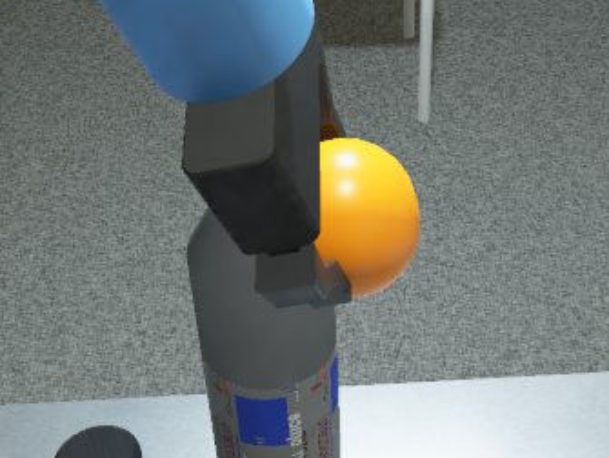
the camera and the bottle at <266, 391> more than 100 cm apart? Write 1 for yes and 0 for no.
0
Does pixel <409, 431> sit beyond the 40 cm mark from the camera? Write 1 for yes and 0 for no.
1
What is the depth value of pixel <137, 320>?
193.3 cm from the camera.
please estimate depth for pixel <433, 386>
83.7 cm or so.
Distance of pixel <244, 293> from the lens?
Looks like 59.0 cm.
